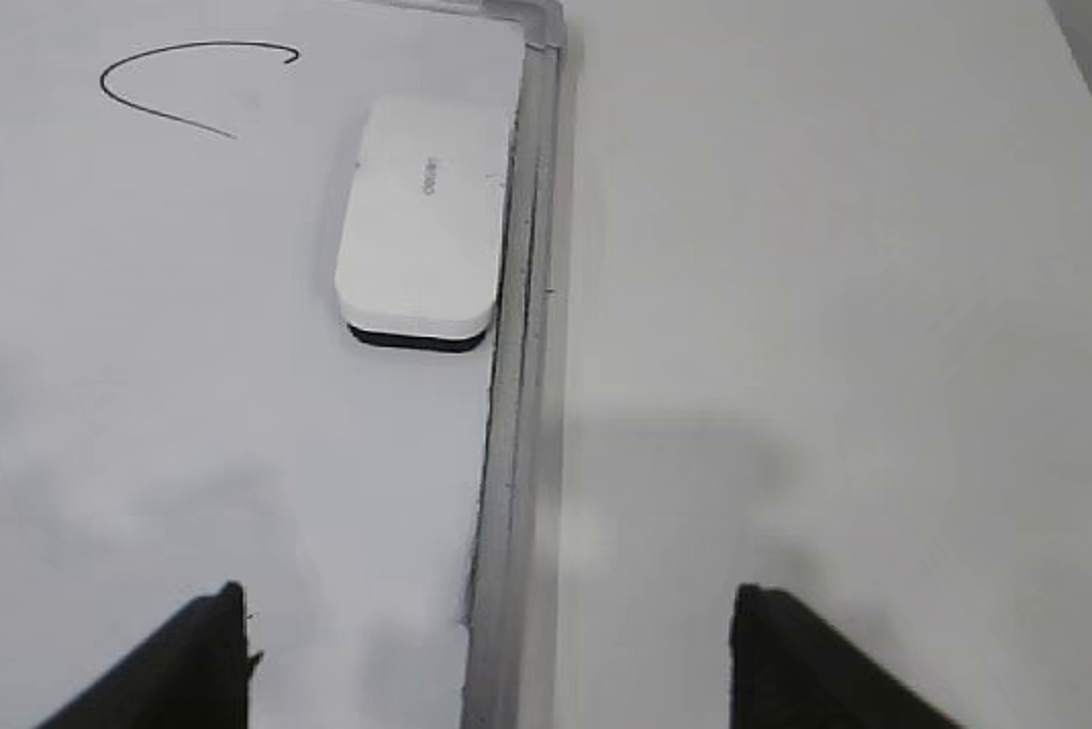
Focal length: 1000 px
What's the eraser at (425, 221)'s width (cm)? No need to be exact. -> 6cm
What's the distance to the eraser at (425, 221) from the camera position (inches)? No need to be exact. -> 15in
